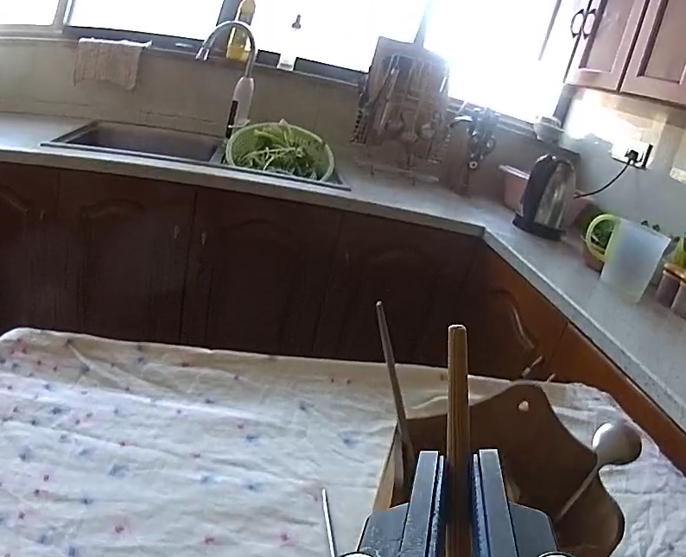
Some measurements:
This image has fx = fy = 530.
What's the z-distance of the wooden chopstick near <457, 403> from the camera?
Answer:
12.9 cm
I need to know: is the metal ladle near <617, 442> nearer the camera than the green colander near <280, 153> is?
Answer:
Yep
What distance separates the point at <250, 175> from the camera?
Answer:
125.5 cm
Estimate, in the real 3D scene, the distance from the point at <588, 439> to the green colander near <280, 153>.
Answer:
112.6 cm
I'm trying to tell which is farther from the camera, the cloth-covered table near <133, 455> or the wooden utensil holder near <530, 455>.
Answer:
The cloth-covered table
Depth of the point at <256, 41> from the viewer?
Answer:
150.5 cm
